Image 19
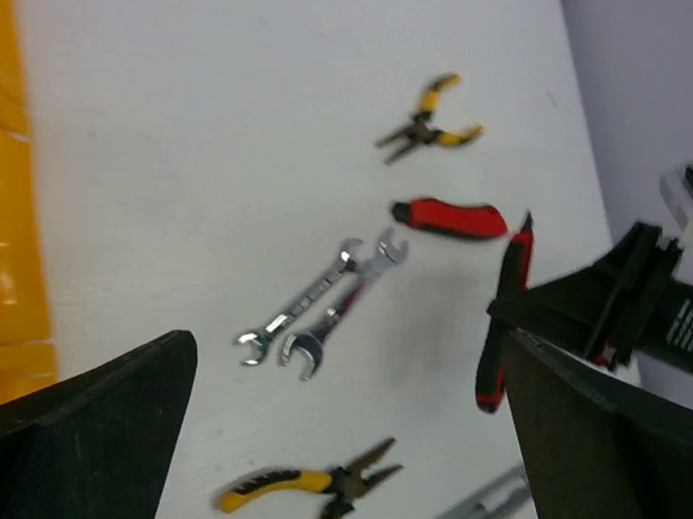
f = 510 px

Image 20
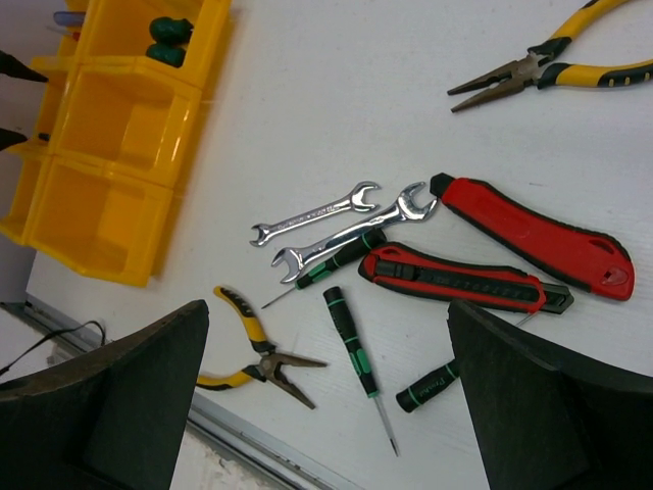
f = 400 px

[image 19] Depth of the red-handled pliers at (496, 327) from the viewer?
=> Roughly 0.353 m from the viewpoint.
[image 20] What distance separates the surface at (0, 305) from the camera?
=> Maybe 0.653 m.
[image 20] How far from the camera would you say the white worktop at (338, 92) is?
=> 0.399 m from the camera.
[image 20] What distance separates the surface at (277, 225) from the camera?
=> It's about 0.408 m away.
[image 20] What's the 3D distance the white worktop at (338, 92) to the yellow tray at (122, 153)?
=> About 0.340 m, straight-line.
